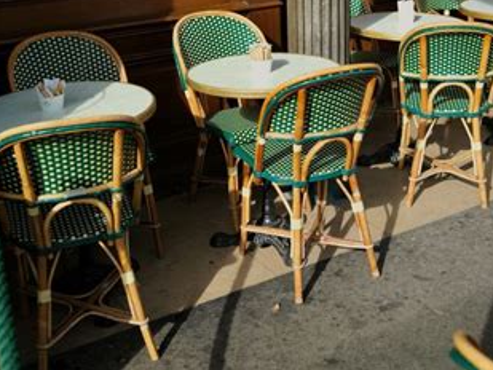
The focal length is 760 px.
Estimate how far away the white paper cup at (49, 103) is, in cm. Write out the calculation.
Endpoints: (38, 102), (64, 102)
True span ≈ 10.8 cm
Span in the image = 64 − 38 = 26 px
Distance = focal length × true span / span in the image = 760 × 10.8 / 26 = 315.7 cm
